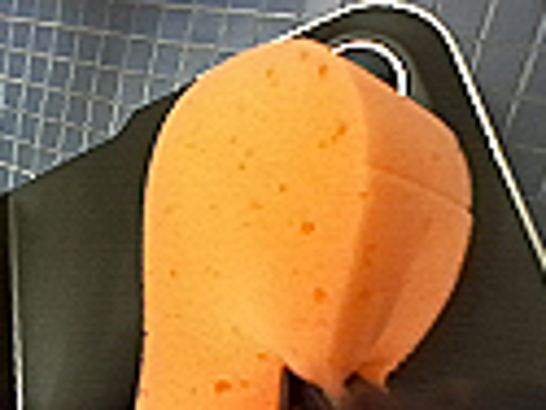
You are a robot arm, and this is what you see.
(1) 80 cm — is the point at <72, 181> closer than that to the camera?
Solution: yep
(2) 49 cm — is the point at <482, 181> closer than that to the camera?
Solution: yep
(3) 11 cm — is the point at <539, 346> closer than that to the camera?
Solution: nope
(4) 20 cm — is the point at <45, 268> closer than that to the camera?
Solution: nope
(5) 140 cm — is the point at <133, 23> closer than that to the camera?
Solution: yep
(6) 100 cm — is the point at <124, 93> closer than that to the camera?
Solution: yep
